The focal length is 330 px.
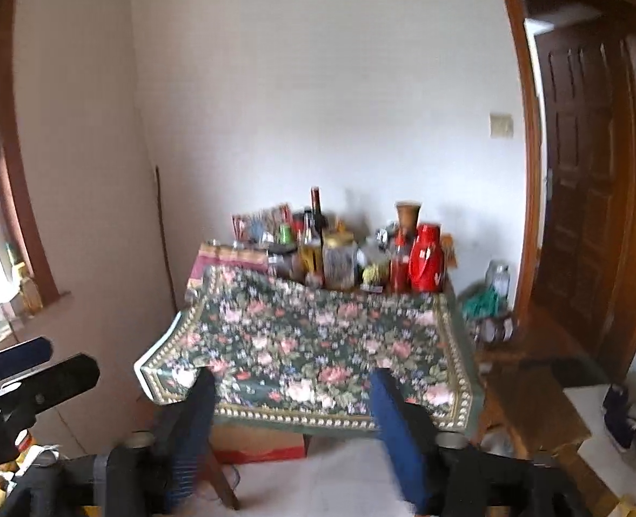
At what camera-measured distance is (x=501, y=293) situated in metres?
1.13

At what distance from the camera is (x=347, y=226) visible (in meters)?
1.28

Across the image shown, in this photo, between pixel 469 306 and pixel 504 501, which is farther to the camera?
pixel 469 306

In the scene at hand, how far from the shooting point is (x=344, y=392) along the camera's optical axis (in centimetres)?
58.3

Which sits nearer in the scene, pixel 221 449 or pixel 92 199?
pixel 92 199

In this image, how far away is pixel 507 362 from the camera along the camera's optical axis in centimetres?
105.9

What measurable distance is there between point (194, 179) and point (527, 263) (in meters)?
1.42

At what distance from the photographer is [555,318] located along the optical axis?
74.09 inches

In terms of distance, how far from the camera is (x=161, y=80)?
3.933 feet

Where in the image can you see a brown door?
(576, 174)

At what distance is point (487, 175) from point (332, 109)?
612 millimetres

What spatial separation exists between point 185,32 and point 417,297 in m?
1.37

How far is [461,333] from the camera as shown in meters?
0.72

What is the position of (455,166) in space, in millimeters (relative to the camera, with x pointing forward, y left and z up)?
(1112, -502, 341)

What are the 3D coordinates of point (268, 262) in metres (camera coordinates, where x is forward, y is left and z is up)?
(0.987, 0.146, -0.012)

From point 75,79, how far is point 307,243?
107.9 centimetres

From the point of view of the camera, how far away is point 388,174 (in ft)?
3.88

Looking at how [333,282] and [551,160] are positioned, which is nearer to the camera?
[333,282]
